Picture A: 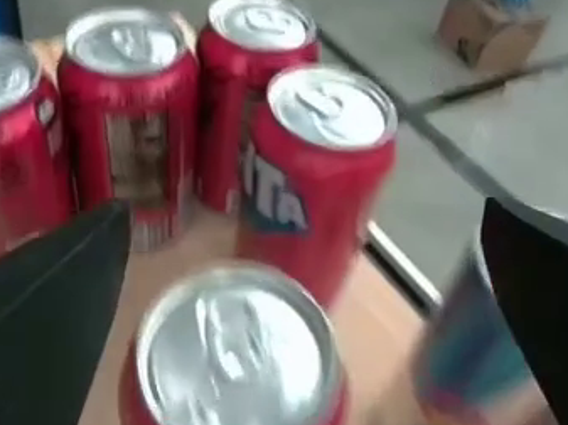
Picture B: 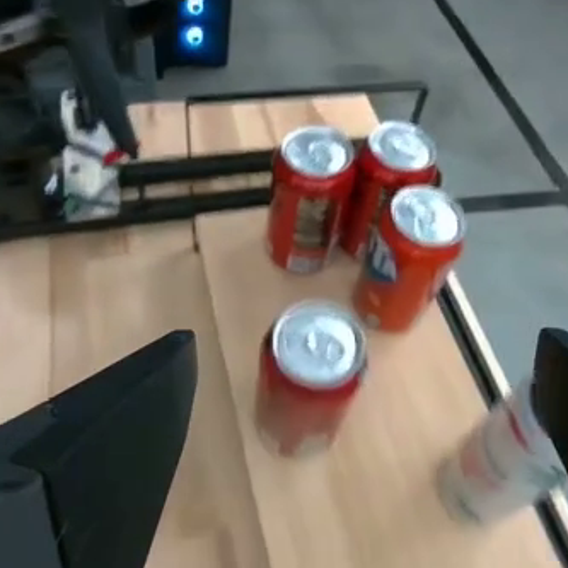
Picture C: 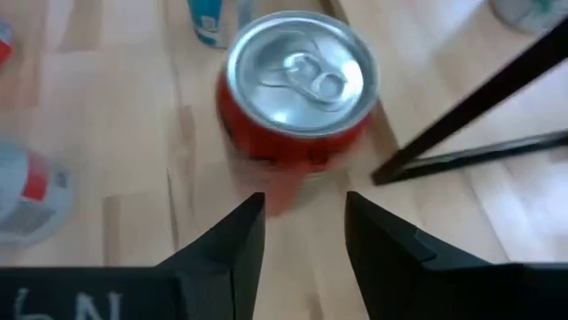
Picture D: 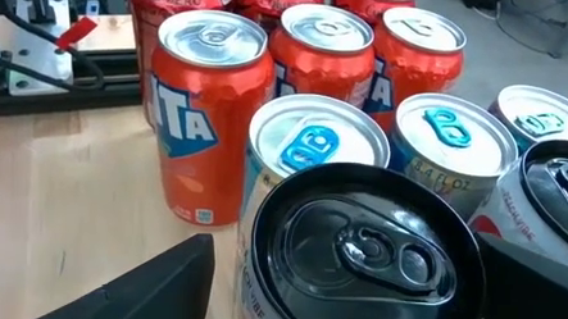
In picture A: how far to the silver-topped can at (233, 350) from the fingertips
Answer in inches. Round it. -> roughly 2 inches
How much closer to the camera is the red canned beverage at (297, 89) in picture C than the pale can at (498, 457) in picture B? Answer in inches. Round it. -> 8 inches
